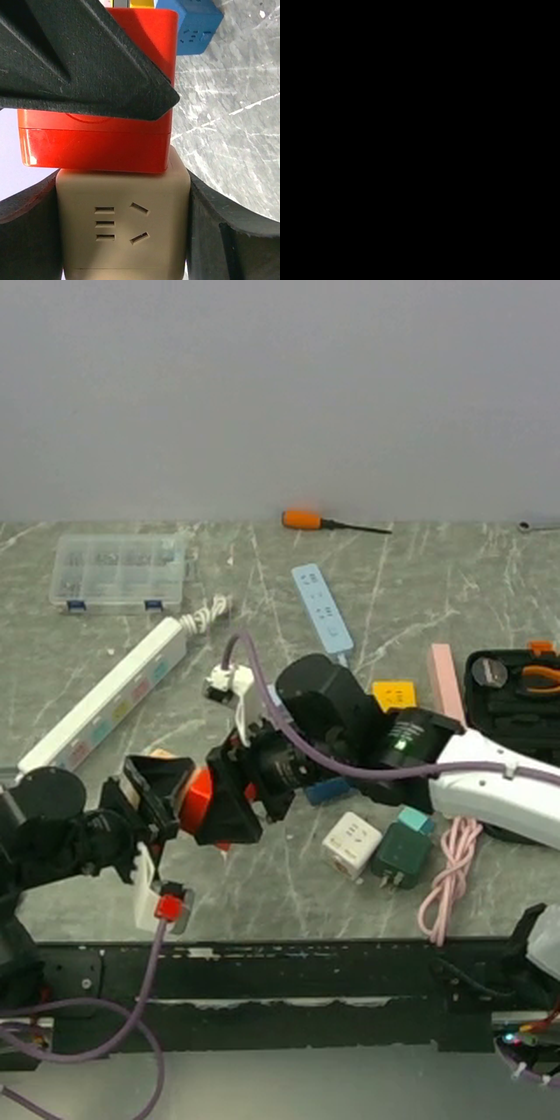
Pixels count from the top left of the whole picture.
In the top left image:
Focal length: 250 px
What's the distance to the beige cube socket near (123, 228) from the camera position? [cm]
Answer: about 10.5 cm
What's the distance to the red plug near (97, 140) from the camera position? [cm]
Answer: about 9.7 cm
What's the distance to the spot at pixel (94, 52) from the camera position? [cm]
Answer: about 8.0 cm
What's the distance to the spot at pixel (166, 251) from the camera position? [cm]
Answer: about 10.8 cm
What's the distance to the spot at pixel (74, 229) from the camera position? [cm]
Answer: about 10.5 cm
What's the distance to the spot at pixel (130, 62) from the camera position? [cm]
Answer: about 8.1 cm
